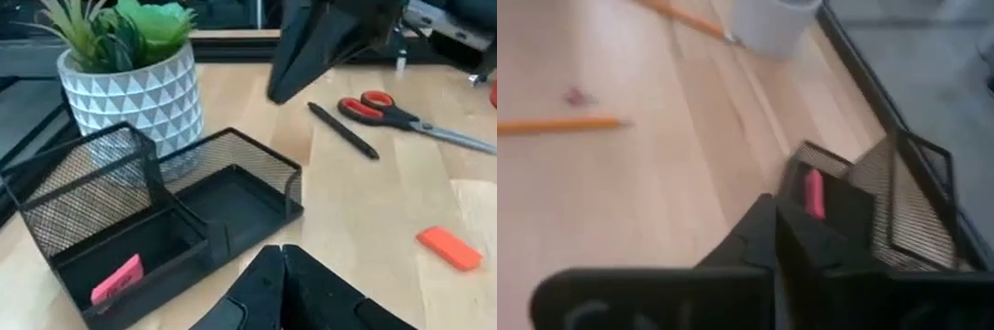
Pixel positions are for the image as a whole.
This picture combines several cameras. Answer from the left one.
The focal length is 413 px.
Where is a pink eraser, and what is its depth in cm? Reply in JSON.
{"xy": [117, 279], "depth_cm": 31.3}
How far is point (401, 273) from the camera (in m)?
0.32
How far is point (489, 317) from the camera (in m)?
0.29
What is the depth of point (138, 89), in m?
0.37
